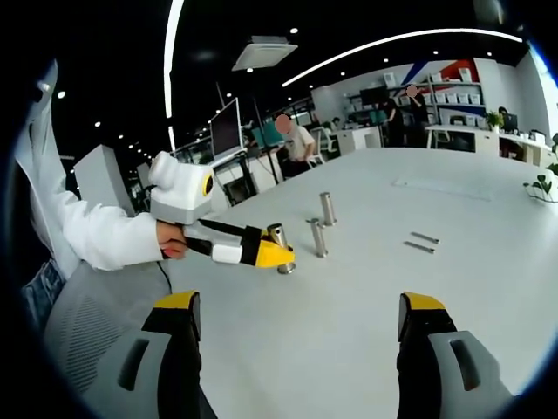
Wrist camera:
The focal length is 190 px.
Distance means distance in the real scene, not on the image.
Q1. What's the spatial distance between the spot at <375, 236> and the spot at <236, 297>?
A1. about 23.8 centimeters

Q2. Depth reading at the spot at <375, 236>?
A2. about 28.5 centimeters

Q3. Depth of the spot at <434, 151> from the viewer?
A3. about 67.8 centimeters

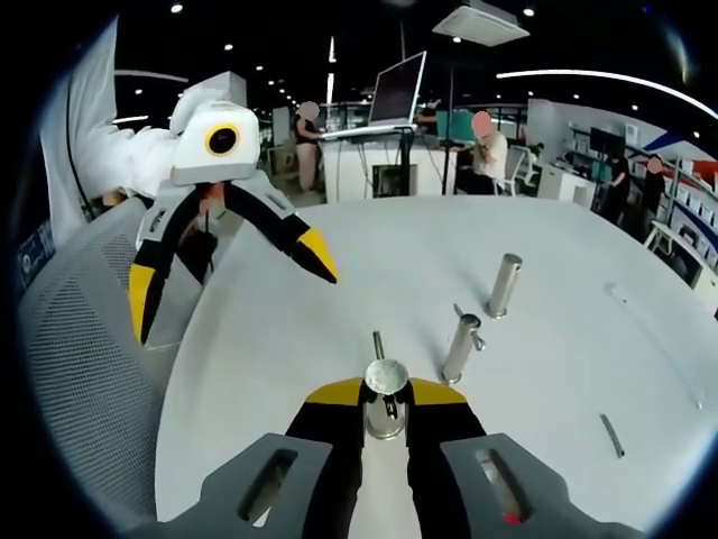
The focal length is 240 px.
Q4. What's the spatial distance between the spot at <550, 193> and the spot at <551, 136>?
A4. about 261.1 centimeters

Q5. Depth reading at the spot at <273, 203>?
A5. about 18.7 centimeters

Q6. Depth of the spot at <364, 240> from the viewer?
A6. about 35.6 centimeters

